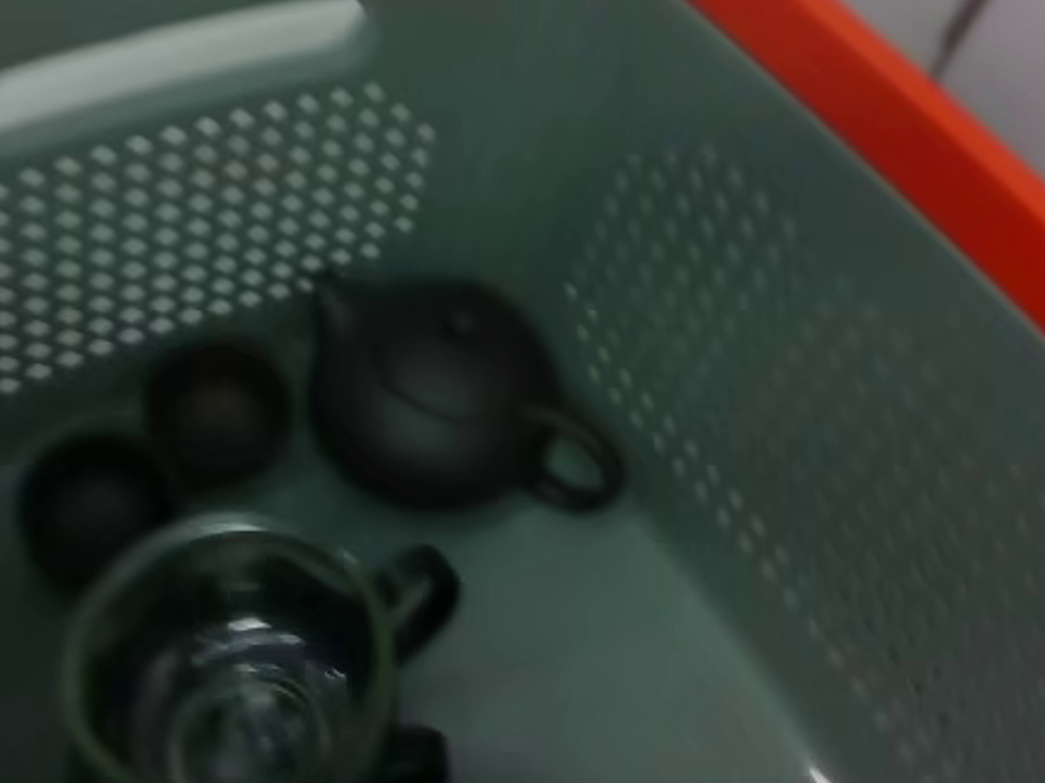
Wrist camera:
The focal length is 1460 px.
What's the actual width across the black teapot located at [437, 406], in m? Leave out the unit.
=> 0.080
